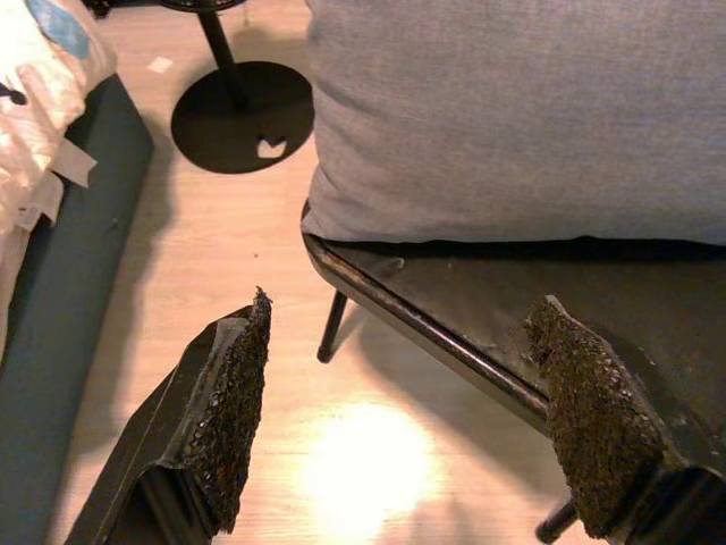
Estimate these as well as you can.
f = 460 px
the spot at pixel column 332, row 416 depth value ... 28 inches.
lens-to-pillow near column 511, row 114 distance ... 10 inches.
the spot at pixel column 550, row 65 range from camera ... 9 inches.
